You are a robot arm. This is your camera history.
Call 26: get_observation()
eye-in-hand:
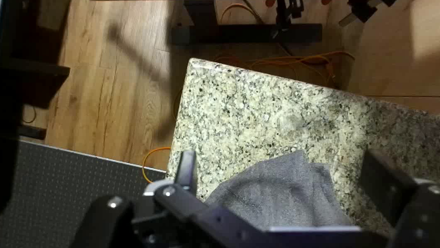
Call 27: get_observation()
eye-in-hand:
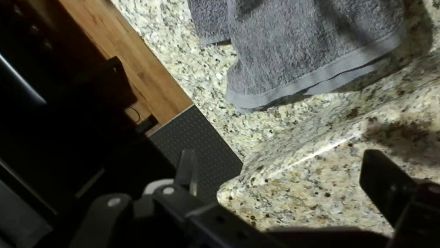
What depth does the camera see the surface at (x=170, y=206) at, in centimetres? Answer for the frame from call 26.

10.6 cm.

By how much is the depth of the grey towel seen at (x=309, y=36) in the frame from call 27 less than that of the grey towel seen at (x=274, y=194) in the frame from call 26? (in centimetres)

30.3 cm.

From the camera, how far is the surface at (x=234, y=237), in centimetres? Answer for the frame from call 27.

8.3 cm.

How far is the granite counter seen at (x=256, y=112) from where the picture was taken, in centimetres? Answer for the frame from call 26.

62.2 cm.

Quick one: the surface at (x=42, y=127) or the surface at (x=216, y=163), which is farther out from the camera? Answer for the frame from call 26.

The surface at (x=42, y=127).

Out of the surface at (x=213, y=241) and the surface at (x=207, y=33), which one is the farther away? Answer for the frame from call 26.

The surface at (x=207, y=33).

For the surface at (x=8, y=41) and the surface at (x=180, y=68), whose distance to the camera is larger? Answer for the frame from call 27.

The surface at (x=8, y=41).

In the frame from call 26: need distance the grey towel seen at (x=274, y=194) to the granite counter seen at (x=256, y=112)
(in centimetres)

17.0 cm.

